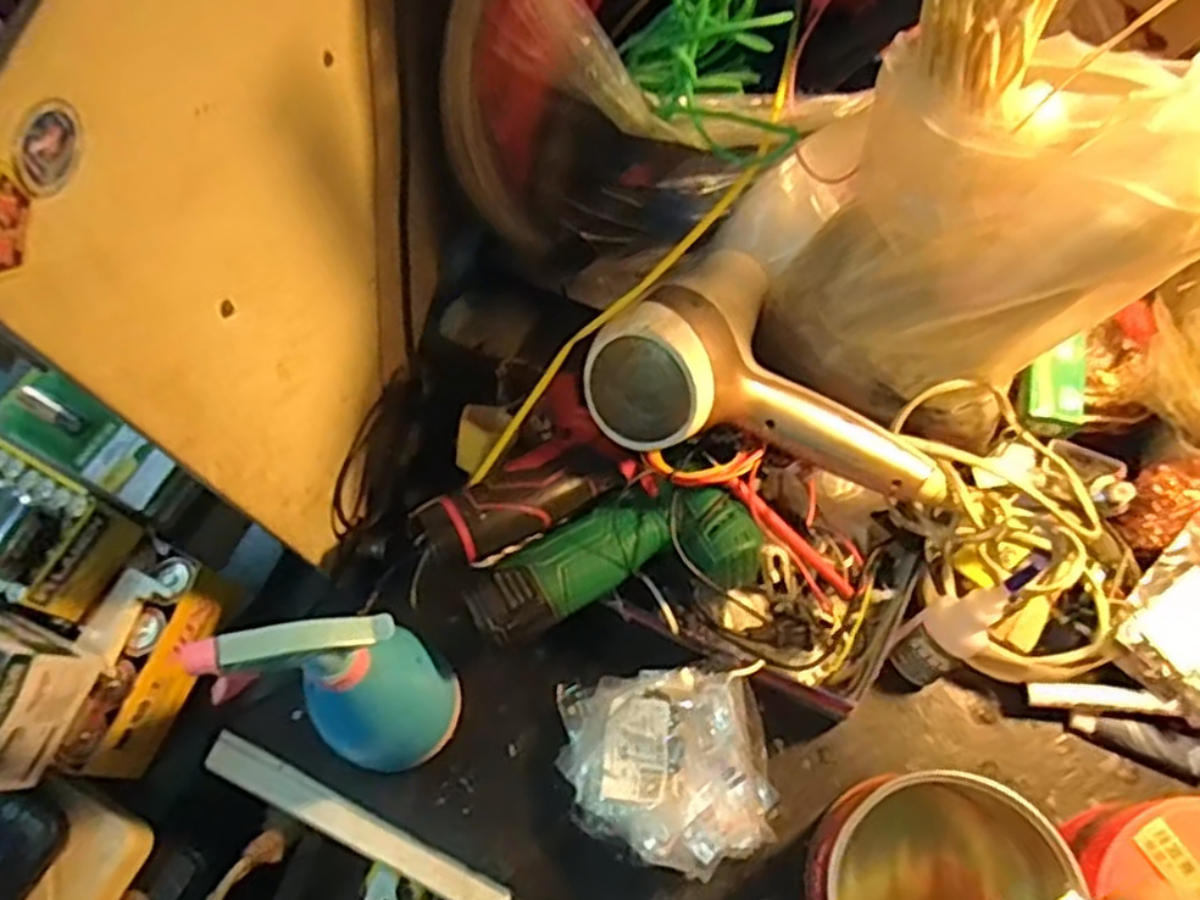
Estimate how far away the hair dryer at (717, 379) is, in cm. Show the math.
Edge pixels: (714, 252), (936, 503)
Actual size: about 20.1 cm
Apparent size = sqrt((936 - 714)^2 + (503 - 252)^2) = 335 px
Focal length: about 870 px
Depth = focal length * actual size / apparent size = 870 * 20.1 / 335 = 52.2 cm
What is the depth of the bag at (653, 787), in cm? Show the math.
Edge pixels: (556, 761), (768, 761)
Actual size: about 12.9 cm
Apparent size = 768 - 556 = 212 px
Depth = focal length * actual size / apparent size = 870 * 12.9 / 212 = 52.9 cm
